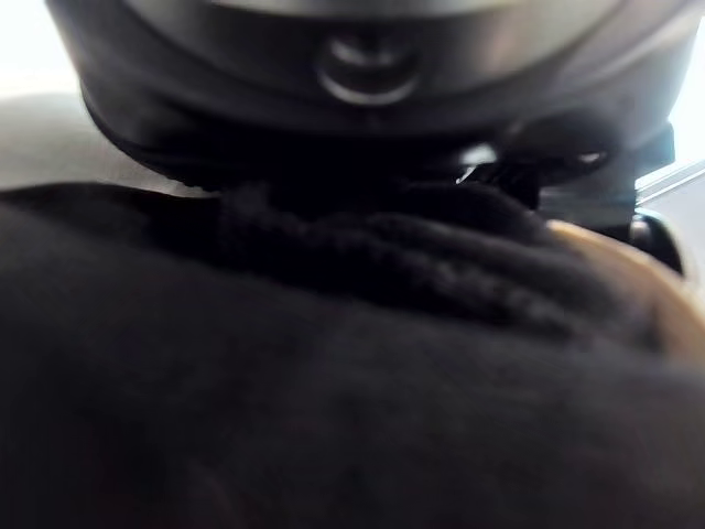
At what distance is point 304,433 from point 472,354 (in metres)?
0.023

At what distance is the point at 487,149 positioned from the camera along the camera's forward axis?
0.061 meters

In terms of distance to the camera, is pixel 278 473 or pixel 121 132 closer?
pixel 278 473

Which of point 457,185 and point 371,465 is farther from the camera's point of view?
point 457,185

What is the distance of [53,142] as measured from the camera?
3.02 inches

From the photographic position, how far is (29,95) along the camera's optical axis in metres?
0.080

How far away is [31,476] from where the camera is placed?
27 mm

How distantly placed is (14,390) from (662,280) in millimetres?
77

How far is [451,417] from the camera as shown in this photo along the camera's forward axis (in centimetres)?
4.8

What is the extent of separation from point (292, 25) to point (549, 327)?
4.9cm

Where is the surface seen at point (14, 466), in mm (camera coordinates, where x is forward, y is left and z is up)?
(27, 30, -16)

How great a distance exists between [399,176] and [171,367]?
53mm

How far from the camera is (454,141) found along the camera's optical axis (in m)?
0.059

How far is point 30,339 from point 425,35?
0.185ft

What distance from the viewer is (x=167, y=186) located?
72mm

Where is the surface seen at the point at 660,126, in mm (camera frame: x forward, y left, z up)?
(49, -44, 24)

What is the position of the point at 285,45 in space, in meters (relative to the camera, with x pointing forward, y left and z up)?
(0.040, 0.010, 0.029)

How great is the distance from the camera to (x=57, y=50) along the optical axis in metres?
0.132

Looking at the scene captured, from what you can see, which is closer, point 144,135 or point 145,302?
point 145,302

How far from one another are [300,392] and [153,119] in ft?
0.197

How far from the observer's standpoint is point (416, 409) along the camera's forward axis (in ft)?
0.157
